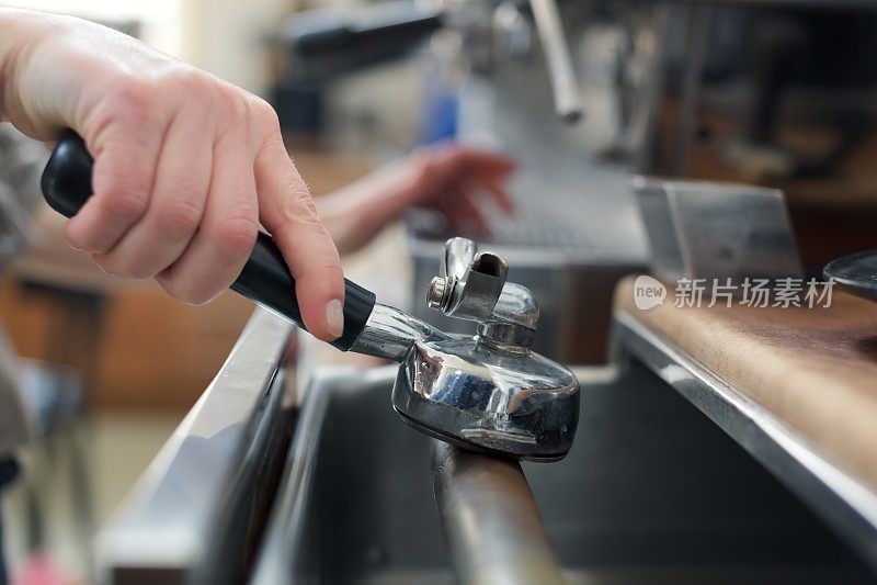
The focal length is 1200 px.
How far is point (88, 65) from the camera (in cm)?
39.3
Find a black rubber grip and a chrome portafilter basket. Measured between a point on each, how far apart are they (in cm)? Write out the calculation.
Black rubber grip: at (255, 271), depth ≈ 40.8 cm
Chrome portafilter basket: at (428, 357), depth ≈ 42.4 cm
Difference across the image ≈ 6.6 cm
Depth difference = 42.4 - 40.8 = 1.6 cm
Straight-line distance = √(difference across the image² + depth difference²) = √(6.6² + 1.6²) = 6.8 cm
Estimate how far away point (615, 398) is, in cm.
53.5
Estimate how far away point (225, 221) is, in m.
0.386
